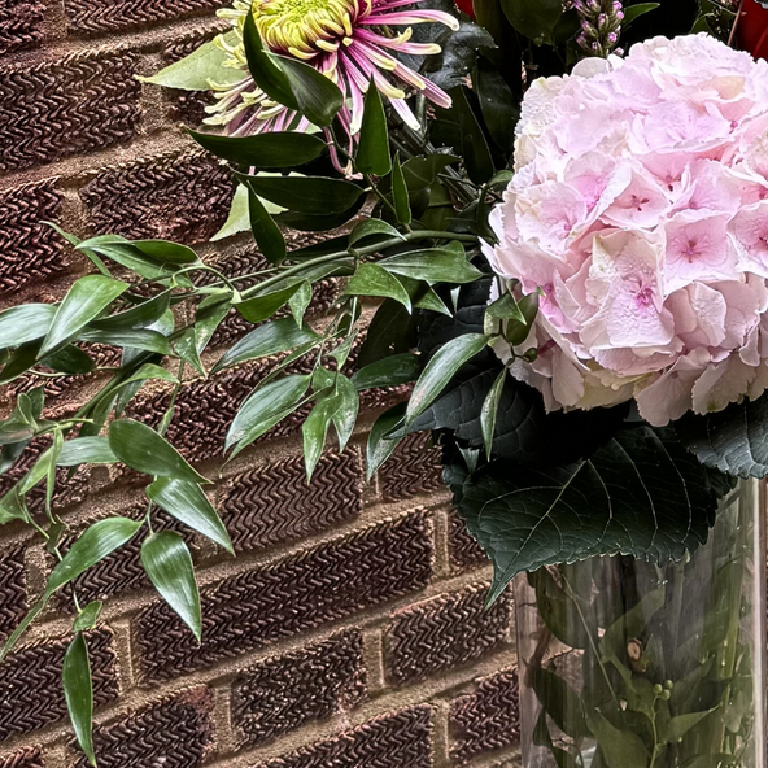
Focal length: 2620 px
The z-distance from the camera to the pink hydrangea @ [677, 227] is 104.7 centimetres.
